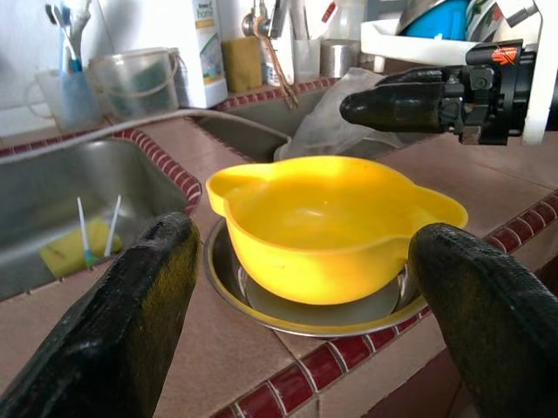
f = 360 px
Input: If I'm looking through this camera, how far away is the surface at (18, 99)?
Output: 51.9 cm
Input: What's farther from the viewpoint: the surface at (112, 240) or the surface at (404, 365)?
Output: the surface at (112, 240)
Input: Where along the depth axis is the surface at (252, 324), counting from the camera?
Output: 20.4 cm
